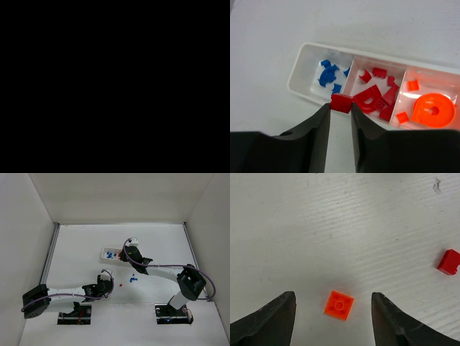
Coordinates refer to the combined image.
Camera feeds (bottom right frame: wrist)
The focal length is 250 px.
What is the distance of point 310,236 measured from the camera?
175mm

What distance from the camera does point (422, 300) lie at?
6.95 inches

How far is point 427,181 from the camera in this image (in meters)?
0.184

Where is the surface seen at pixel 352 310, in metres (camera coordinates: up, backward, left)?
(-0.035, -0.173, -0.006)

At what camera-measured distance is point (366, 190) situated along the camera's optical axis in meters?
0.181

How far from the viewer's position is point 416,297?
0.177 m

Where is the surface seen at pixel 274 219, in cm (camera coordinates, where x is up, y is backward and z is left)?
(2.7, -17.5, 4.9)

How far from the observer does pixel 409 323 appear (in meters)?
0.093

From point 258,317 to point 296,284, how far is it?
0.238 feet

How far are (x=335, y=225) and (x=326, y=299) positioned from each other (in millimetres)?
52

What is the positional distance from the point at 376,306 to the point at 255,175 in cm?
12.2

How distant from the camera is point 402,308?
17.5 cm

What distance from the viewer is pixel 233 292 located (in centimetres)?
16.9
